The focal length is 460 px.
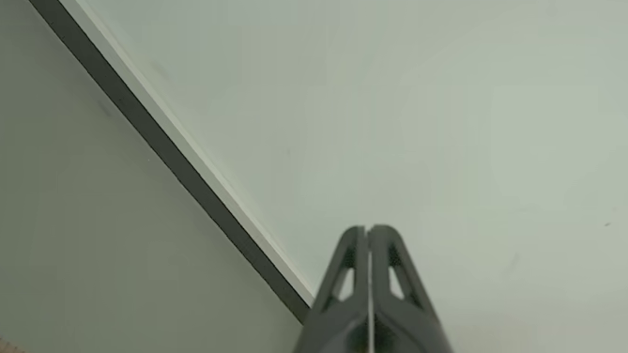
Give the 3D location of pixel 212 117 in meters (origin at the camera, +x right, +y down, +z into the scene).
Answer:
(-0.152, -0.089, 0.722)

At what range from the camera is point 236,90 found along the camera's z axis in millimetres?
690

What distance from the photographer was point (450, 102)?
25.10 inches

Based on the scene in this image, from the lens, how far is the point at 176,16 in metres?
0.647

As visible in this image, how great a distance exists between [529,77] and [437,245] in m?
0.318

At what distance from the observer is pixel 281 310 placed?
0.898 meters

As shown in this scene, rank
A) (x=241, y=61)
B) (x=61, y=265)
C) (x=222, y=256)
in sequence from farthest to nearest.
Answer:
(x=222, y=256), (x=241, y=61), (x=61, y=265)

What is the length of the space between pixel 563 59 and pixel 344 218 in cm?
40.8

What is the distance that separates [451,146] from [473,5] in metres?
0.201

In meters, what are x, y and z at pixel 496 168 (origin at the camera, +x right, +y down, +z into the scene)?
(0.278, -0.013, 0.677)

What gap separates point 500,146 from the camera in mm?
658

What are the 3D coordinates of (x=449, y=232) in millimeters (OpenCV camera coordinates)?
(229, 95, 754)

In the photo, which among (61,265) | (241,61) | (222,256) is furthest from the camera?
(222,256)

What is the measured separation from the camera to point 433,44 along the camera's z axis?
23.69 inches

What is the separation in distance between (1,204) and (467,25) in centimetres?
59.1

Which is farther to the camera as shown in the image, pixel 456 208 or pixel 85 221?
pixel 456 208

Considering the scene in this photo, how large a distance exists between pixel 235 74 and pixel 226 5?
0.095m

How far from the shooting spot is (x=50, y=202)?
23.10 inches

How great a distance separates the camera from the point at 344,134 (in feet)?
2.282

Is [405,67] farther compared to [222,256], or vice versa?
[222,256]

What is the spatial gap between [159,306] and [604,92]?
27.01 inches

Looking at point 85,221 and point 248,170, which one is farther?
point 248,170

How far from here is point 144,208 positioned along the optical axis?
70.8 cm
